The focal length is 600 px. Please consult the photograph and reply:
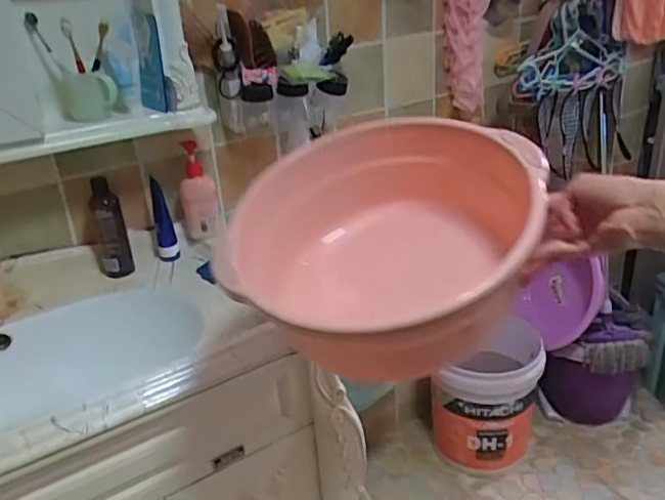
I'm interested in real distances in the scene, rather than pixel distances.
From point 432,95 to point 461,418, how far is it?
0.858 m

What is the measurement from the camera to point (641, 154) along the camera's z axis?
2013mm

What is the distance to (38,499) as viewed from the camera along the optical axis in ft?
2.479

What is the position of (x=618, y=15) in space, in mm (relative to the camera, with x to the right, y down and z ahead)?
(869, -710, 1834)

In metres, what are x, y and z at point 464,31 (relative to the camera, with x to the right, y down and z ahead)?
(0.315, -0.520, 1.436)

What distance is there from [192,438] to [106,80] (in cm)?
57.0

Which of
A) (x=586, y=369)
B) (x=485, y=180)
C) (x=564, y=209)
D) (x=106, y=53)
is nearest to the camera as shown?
(x=564, y=209)

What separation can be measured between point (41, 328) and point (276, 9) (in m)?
0.714

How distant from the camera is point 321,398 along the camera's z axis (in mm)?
951

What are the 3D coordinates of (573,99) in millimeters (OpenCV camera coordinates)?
(694, -432, 1738)

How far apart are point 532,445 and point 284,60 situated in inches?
51.59

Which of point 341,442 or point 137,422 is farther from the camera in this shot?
point 341,442

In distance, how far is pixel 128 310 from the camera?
1.039m

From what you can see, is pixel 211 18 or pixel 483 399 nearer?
pixel 211 18

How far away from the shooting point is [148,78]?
1.015 metres

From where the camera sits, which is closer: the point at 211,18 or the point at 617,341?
the point at 211,18

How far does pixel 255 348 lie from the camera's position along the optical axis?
0.861m

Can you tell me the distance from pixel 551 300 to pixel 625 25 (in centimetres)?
89.1

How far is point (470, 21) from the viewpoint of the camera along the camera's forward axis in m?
1.472

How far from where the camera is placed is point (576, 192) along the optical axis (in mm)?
556

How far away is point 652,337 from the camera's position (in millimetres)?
1807

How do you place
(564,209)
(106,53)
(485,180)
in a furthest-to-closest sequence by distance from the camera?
(106,53) → (485,180) → (564,209)

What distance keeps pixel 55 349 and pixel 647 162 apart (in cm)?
187.7
